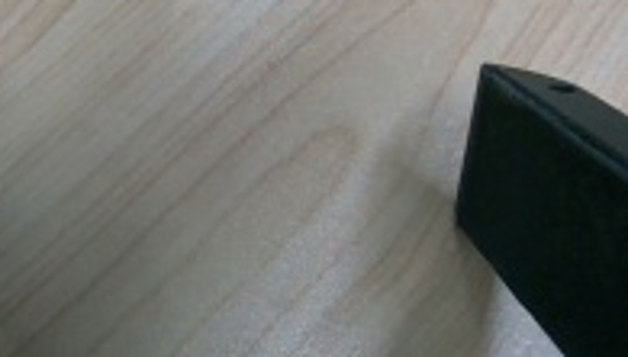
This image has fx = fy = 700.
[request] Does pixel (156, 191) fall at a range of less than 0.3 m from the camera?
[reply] yep
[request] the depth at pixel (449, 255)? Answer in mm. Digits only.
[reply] 109
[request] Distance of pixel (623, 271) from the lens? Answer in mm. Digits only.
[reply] 78
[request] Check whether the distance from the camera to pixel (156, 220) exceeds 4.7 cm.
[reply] yep
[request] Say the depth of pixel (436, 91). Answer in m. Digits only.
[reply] 0.120
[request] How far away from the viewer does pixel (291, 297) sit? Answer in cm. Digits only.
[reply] 10.2
